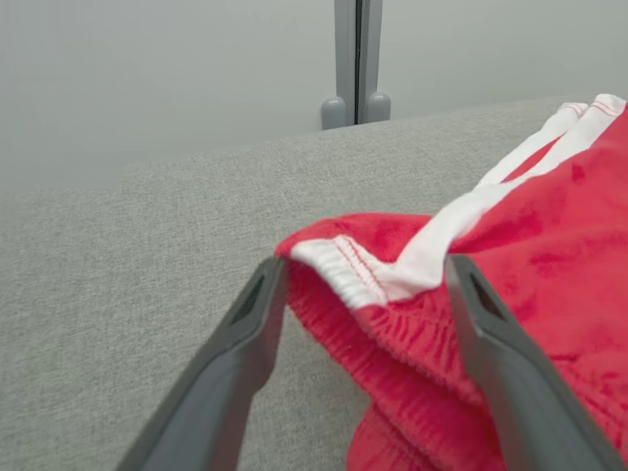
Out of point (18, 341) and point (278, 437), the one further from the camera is point (18, 341).
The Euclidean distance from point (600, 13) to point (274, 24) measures 20.8 in.
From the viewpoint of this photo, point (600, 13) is 22.8 in away.
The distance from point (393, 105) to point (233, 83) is 9.6 in.
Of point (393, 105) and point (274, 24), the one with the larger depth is point (393, 105).
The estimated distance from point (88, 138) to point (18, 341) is 18.2 in.
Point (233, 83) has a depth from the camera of 21.8 in.
